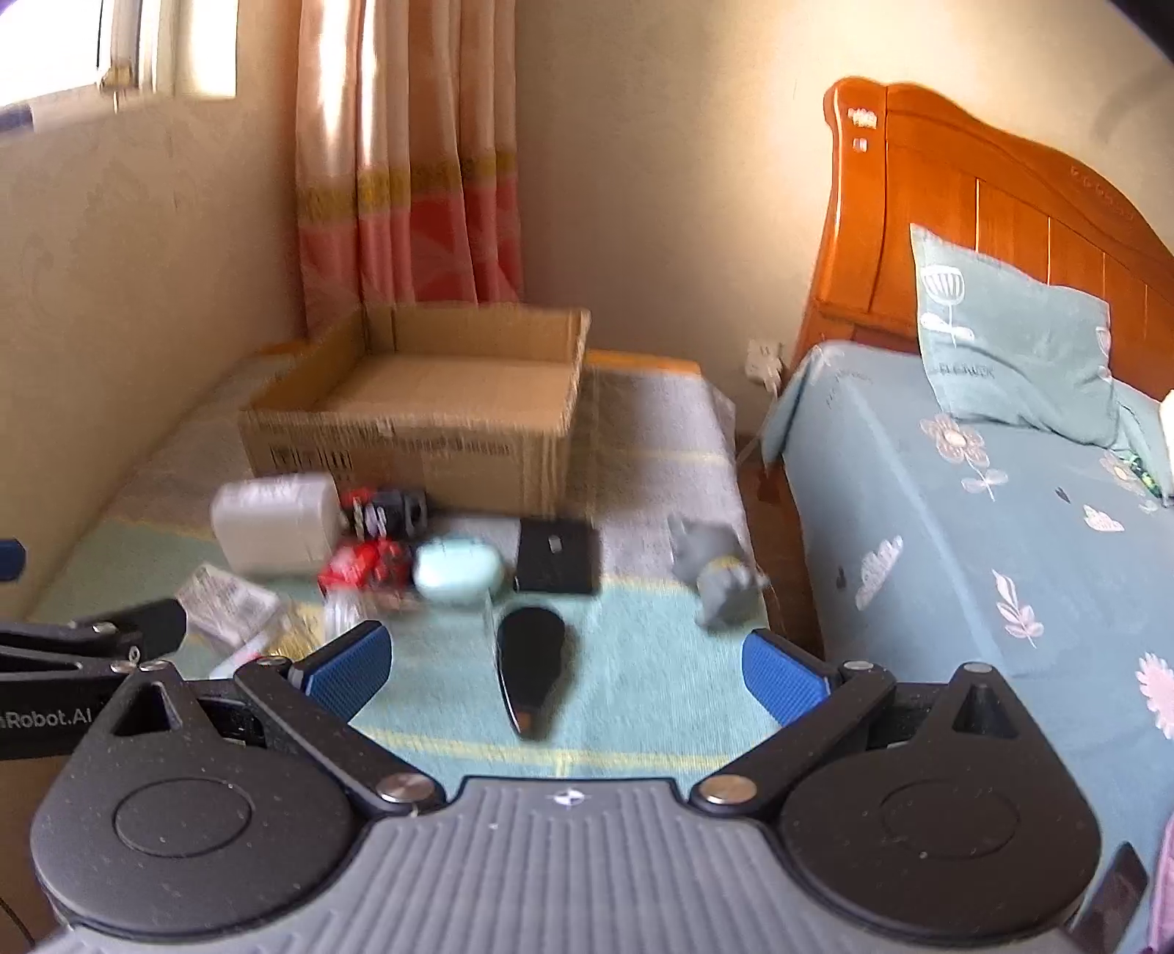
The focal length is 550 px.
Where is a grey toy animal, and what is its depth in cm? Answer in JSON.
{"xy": [711, 561], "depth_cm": 32.8}
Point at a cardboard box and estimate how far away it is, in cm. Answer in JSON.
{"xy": [454, 402], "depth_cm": 50.0}
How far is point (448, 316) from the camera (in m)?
0.54
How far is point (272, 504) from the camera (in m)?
0.31
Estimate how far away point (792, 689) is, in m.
0.10
